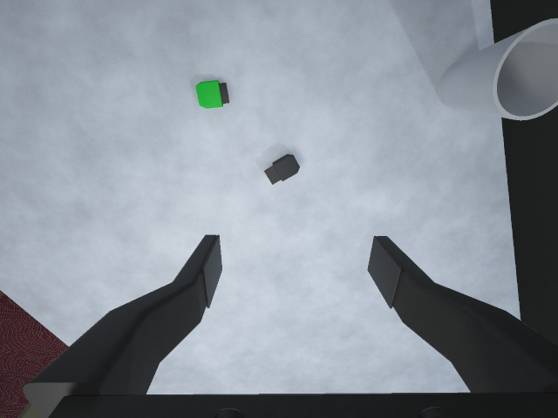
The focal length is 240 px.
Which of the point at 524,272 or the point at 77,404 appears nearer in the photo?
the point at 77,404

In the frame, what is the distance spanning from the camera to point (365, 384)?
0.44m

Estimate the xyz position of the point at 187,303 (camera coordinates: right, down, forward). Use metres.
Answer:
(-0.028, 0.029, 0.071)

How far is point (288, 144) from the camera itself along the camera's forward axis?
0.27 meters

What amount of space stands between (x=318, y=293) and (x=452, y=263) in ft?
0.65

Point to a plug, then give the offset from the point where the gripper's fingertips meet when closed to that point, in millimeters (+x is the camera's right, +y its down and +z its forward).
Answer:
[282,169], offset (-3, -64, 162)

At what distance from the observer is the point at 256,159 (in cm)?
27.4

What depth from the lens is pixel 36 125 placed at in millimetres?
252

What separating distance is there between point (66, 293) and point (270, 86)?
399 mm

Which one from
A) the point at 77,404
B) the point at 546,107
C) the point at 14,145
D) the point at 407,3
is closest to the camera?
the point at 77,404

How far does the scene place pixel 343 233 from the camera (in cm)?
31.5

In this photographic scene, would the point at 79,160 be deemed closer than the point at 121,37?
No

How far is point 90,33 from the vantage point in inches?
8.78

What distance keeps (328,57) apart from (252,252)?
24.4 centimetres

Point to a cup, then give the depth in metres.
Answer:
(517, 78), 0.215 metres

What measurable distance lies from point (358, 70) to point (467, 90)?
0.323 ft

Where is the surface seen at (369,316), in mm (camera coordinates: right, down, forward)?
(143, 171, 374)

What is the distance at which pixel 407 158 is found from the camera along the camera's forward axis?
0.28 metres

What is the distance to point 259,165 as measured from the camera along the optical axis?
0.907 ft
